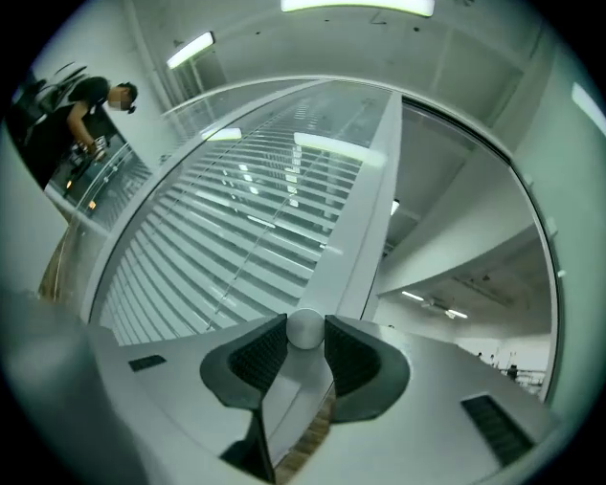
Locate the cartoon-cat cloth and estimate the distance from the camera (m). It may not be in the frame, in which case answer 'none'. none
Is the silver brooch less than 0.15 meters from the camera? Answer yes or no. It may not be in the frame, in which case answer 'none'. none
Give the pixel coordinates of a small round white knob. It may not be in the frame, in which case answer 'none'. (304, 329)
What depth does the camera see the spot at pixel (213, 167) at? 0.248 meters
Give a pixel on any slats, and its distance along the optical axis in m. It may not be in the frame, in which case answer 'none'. (235, 235), 0.173 meters
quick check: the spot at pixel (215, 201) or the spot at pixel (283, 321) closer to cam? the spot at pixel (283, 321)
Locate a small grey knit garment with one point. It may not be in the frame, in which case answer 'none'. none
